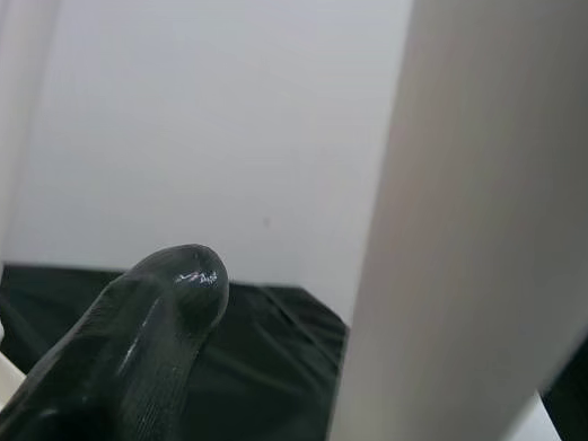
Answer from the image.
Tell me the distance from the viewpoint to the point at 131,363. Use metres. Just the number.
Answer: 0.062
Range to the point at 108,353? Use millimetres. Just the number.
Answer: 62
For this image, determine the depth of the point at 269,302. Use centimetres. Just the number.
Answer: 79.1
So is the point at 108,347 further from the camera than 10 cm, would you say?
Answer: No
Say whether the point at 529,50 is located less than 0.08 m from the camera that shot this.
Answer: Yes
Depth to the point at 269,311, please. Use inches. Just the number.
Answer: 30.6
